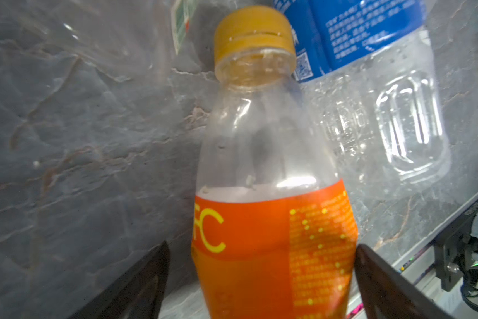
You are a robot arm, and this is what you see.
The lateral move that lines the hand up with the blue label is 4.2 cm to the right.
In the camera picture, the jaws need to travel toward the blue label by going up.
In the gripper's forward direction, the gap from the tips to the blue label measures 3.9 cm.
